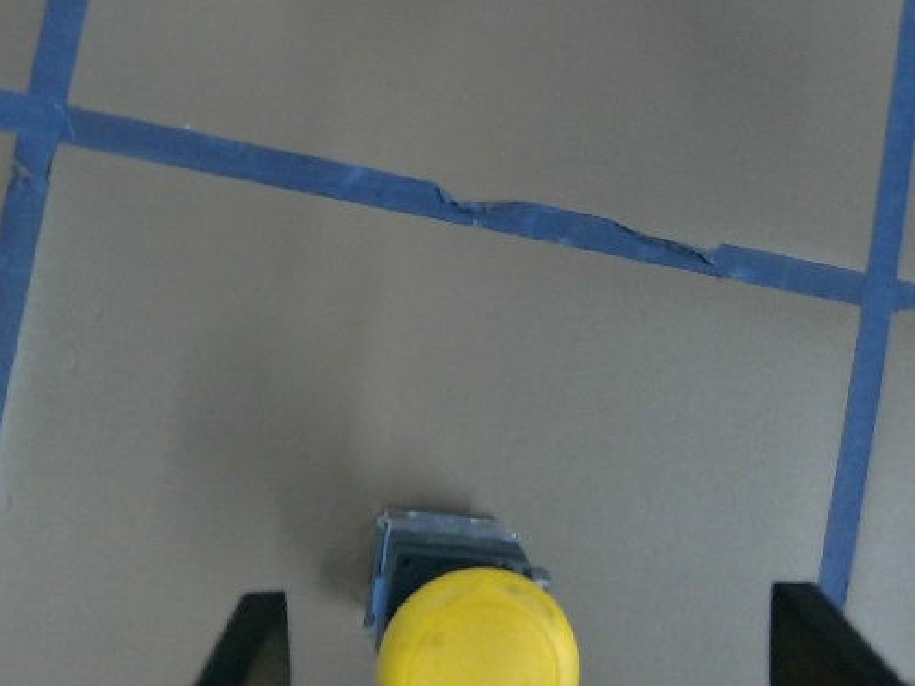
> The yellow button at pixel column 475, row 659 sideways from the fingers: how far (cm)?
left 0.9
